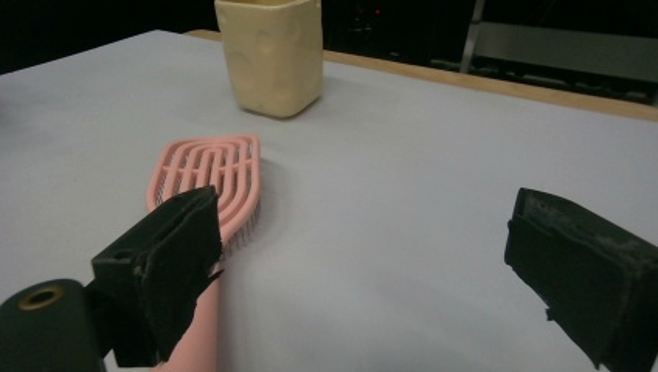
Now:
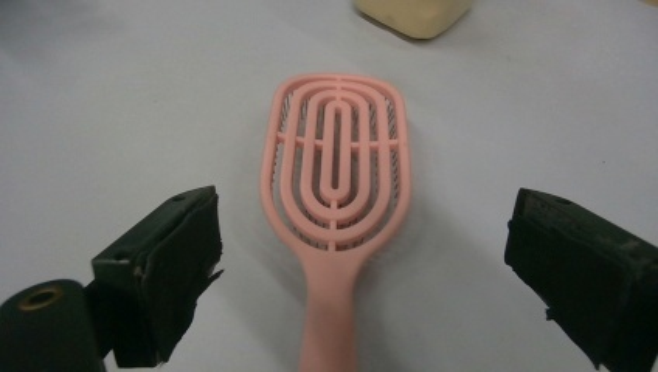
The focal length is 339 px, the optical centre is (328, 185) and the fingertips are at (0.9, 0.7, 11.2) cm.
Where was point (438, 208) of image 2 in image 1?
[298, 210]
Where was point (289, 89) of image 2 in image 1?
[175, 145]
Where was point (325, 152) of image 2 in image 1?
[199, 176]
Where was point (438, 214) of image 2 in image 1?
[298, 214]
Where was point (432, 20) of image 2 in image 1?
[288, 101]
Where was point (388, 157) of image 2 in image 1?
[244, 170]
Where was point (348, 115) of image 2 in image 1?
[219, 154]
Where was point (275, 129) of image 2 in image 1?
[161, 164]
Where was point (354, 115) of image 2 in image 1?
[224, 154]
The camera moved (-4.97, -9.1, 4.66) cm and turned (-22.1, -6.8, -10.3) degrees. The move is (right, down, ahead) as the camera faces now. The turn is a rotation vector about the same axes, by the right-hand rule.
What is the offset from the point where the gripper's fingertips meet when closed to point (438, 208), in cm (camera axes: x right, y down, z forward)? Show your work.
Match in image 1: (298, 210)
Lens distortion: small
With the camera's turn undone = (298, 210) rotated by (22.1, 6.8, 10.3) degrees = (346, 74)
Parallax in y = 74 - 208 = -134 px
Pixels from centre = 74 - 185 = -111 px
Depth = (focal length · move down - pixels from centre · move ahead) / parallax = (339 · (-9.1) - (-111) · 4.66) / (-134) = (-3084.9 - (-517.26)) / (-134) = -2567.64 / (-134) = 19.2 cm
Right of the camera = (x - centre x) · depth / focal length = (438 - 328) · 19.2 / 339 = 6.2 cm
Down from the camera = (y - centre y) · depth / focal length = (208 - 185) · 19.2 / 339 = 1.3 cm
From the fingertips = (right, down, depth) - fingertips = (6.2, 1.3, 19.2) - (0.9, 0.7, 11.2) = (5.3, 0.6, 8.0) cm
Would closing now pinch that exact spot? no
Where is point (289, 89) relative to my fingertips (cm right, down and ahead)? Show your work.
Match in image 1: (175, 145)
Lens distortion: small
With the camera's turn undone = (175, 145) rotated by (22.1, 6.8, 10.3) degrees = (226, -23)
Parallax in y = -23 - 89 = -112 px
Pixels from centre = -23 - 185 = -208 px
Depth = (focal length · move down - pixels from centre · move ahead) / parallax = (339 · (-9.1) - (-208) · 4.66) / (-112) = (-3084.9 - (-969.28)) / (-112) = -2115.62 / (-112) = 18.9 cm
Right of the camera = (x - centre x) · depth / focal length = (289 - 328) · 18.9 / 339 = -2.2 cm
Down from the camera = (y - centre y) · depth / focal length = (89 - 185) · 18.9 / 339 = -5.4 cm
From the fingertips = (right, down, depth) - fingertips = (-2.2, -5.4, 18.9) - (0.9, 0.7, 11.2) = (-3.1, -6.1, 7.7) cm
Would closing now pinch that exact spot? no
